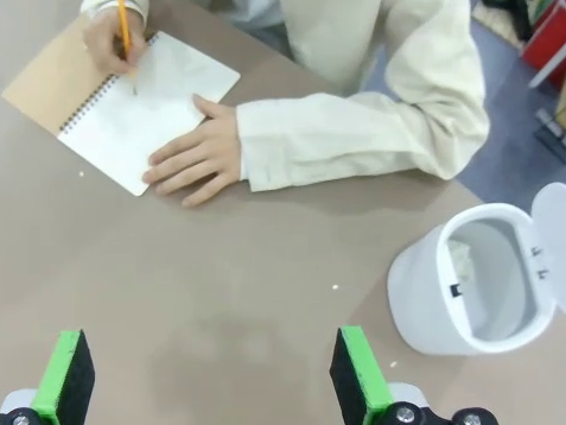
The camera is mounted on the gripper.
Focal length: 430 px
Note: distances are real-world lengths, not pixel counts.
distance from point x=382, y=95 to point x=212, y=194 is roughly 22.7 centimetres
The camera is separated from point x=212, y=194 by 47.5 centimetres.
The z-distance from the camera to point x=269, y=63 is 55.9 centimetres.
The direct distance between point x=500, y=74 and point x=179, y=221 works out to 183.7 centimetres.
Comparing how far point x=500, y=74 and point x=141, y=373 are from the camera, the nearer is point x=141, y=373.
